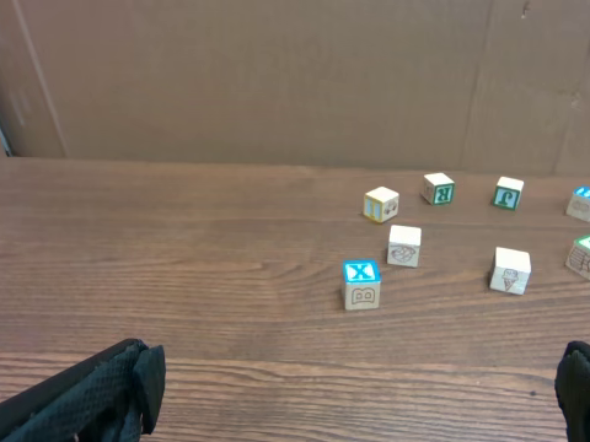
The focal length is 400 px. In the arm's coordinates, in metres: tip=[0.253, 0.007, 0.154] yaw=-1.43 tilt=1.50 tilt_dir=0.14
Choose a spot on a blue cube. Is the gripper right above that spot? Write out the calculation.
Blue cube: pixel (361, 285)
Where the gripper would land: below the image
Offset right in the image ≈ 0.019 m
Offset up in the image ≈ 0.197 m
Image right, in the arm's axes = (cos(yaw), sin(yaw)) = (cos(-1.43), sin(-1.43)) = (0.140, -0.990)
Image up, in the arm's axes = (-sin(yaw), cos(yaw)) = (0.990, 0.140)
Move = offset right · image right + offset up · image up = 0.019 · (0.140, -0.990) + 0.197 · (0.990, 0.140) = (0.198, 0.009) m
Goal = tip + move = (0.253, 0.007) + (0.198, 0.009) = (0.451, 0.016) m
Distance to move = √(0.198² + 0.009²) = 0.198 m
Lined up (within 0.02 m)? 0.198 ≥ 0.02, so no
